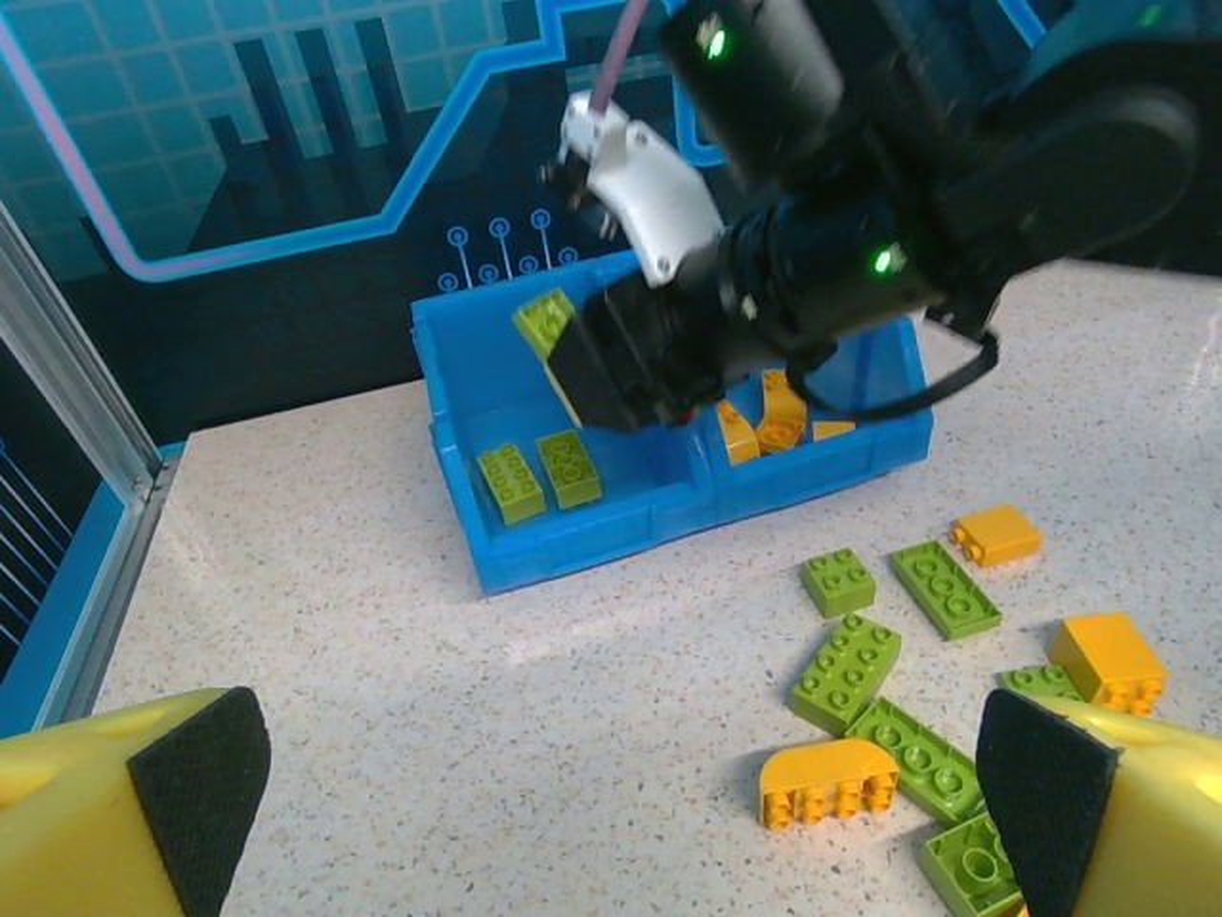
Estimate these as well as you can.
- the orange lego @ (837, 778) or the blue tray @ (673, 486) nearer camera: orange lego
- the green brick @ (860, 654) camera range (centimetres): 38.9
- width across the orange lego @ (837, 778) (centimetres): 3.4
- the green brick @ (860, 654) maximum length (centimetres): 6.4
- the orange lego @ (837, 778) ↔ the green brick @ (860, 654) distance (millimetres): 77
